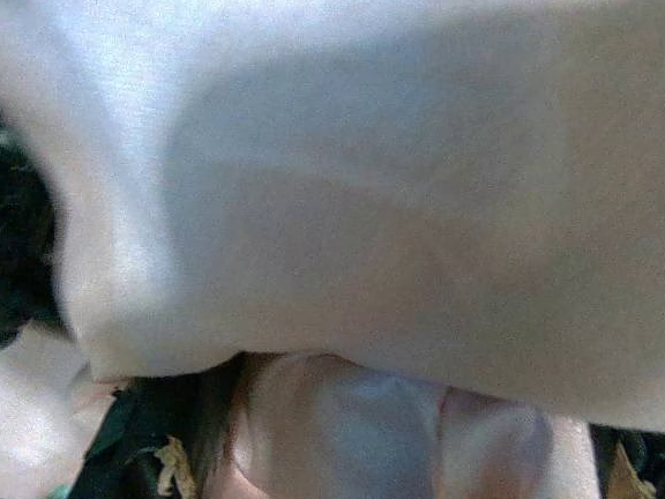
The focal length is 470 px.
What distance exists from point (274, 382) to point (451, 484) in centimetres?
3.1

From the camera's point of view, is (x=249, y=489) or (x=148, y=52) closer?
(x=148, y=52)

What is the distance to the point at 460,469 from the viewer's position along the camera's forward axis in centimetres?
6.9

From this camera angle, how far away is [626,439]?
0.064 m

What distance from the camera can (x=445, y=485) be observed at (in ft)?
0.228

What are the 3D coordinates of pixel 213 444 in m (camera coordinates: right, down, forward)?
(-0.018, 0.029, 0.070)

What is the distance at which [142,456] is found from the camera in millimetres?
61

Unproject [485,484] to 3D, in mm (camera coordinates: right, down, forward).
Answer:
(23, 35, 70)

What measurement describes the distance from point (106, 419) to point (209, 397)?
1.4 centimetres

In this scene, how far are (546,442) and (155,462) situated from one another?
0.180ft

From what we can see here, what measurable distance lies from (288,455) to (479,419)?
31mm

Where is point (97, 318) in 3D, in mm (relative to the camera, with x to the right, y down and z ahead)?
(-32, 9, 64)

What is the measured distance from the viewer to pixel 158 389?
0.065 meters

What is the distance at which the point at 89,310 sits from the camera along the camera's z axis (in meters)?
0.064

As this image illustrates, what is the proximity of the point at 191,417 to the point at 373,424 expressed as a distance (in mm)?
26

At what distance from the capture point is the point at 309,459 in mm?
74

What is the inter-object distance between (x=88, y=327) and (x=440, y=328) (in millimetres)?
48

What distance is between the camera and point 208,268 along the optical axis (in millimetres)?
60

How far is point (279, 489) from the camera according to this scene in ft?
0.249
